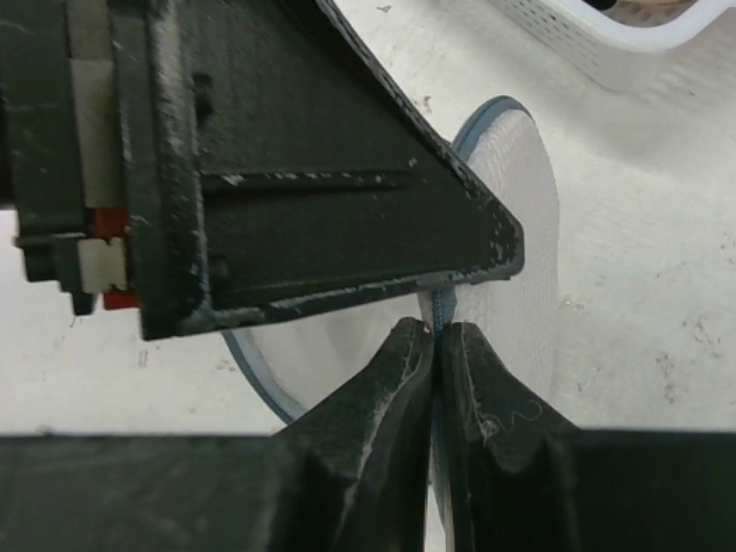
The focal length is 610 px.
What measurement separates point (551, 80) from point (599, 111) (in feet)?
0.137

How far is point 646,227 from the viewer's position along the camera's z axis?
36.5 cm

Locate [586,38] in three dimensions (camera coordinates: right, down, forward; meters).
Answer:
(0.131, -0.143, 0.346)

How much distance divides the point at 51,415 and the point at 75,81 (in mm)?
374

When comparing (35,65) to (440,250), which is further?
(440,250)

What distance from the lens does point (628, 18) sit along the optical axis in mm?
368

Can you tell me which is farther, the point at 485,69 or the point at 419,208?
the point at 485,69

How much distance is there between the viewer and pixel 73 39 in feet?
0.363

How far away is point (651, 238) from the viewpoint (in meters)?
0.362

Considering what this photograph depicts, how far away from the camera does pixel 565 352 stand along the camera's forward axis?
354 millimetres

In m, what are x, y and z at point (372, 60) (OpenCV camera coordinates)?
(0.001, -0.042, 0.119)

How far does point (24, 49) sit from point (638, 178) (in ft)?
1.173

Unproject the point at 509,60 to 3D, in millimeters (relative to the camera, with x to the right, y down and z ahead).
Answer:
(103, -156, 428)

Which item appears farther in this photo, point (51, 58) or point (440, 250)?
point (440, 250)

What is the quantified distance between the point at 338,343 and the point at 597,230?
0.179m

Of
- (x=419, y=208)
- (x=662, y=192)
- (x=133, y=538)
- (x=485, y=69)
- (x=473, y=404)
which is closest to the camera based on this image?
(x=133, y=538)

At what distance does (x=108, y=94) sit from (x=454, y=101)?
34.4 centimetres

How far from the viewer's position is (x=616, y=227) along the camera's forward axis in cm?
37.0

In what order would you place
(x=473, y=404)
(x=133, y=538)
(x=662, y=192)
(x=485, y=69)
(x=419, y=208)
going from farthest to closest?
1. (x=485, y=69)
2. (x=662, y=192)
3. (x=419, y=208)
4. (x=473, y=404)
5. (x=133, y=538)

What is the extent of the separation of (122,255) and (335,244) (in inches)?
1.49

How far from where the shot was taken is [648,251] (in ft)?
1.181

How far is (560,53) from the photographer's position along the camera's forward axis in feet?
1.349

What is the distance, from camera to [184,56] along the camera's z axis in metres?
0.098
